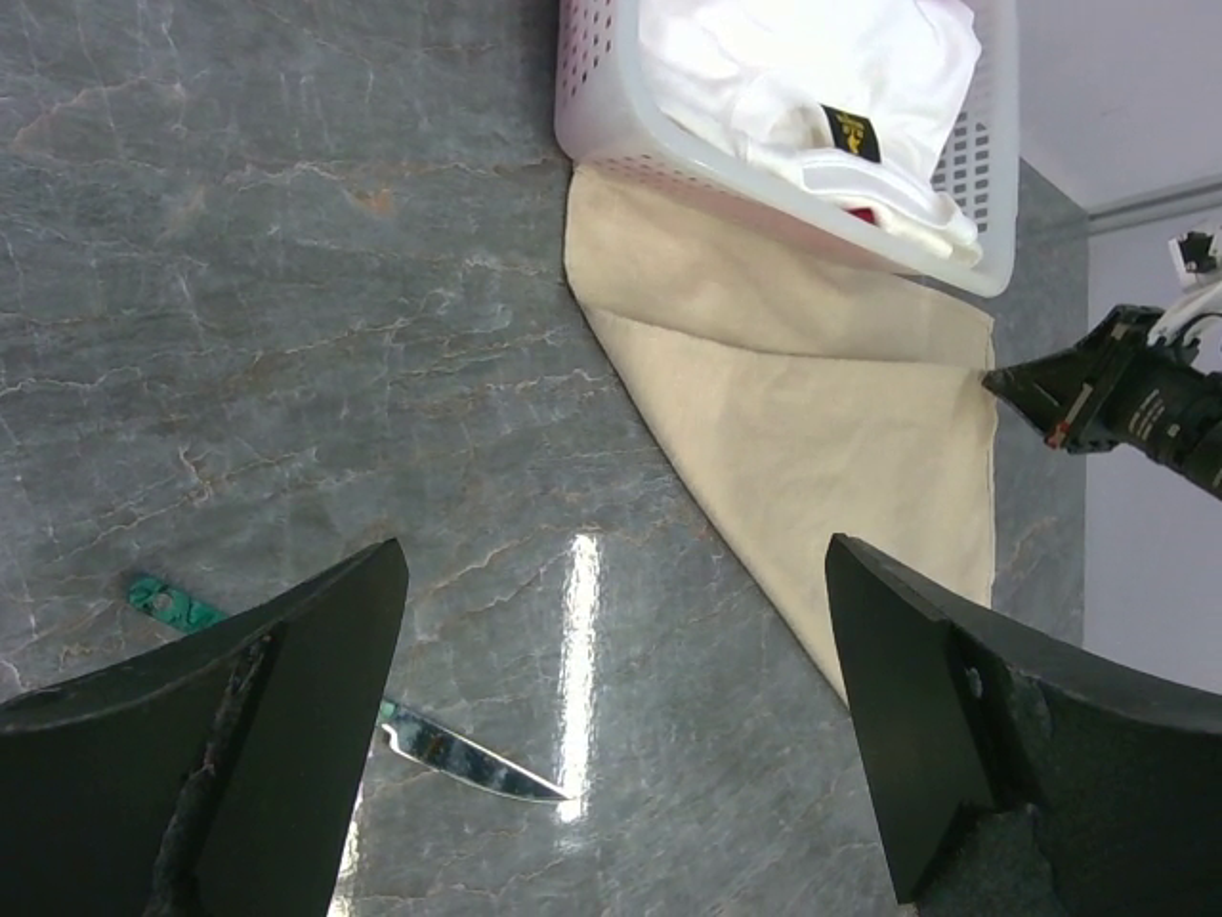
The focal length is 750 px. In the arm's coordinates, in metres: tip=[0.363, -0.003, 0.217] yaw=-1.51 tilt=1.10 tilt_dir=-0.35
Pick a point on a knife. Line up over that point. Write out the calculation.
Knife: at (417, 736)
Where the gripper would land: (313, 537)
Offset right in the image ≈ 0.049 m
Offset up in the image ≈ -0.090 m
Image right, in the arm's axes = (cos(yaw), sin(yaw)) = (cos(-1.51), sin(-1.51)) = (0.061, -0.998)
Image up, in the arm's axes = (-sin(yaw), cos(yaw)) = (0.998, 0.061)
Move = offset right * image right + offset up * image up = 0.049 * (0.061, -0.998) + (-0.090) * (0.998, 0.061) = (-0.087, -0.054) m
New position = tip + move = (0.363, -0.003) + (-0.087, -0.054) = (0.276, -0.057) m
Distance to move = sqrt((-0.087)^2 + (-0.054)^2) = 0.102 m
Lined up already (within 0.02 m)? 0.102 >= 0.02, so no
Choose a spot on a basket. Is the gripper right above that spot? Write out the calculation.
Basket: at (613, 128)
Where the gripper would land: (313, 537)
Offset right in the image ≈ 0.103 m
Offset up in the image ≈ 0.181 m
Image right, in the arm's axes = (cos(yaw), sin(yaw)) = (cos(-1.51), sin(-1.51)) = (0.061, -0.998)
Image up, in the arm's axes = (-sin(yaw), cos(yaw)) = (0.998, 0.061)
Move = offset right * image right + offset up * image up = 0.103 * (0.061, -0.998) + 0.181 * (0.998, 0.061) = (0.187, -0.092) m
New position = tip + move = (0.363, -0.003) + (0.187, -0.092) = (0.550, -0.095) m
Distance to move = sqrt(0.187^2 + (-0.092)^2) = 0.208 m
Lined up (within 0.02 m)? 0.208 >= 0.02, so no
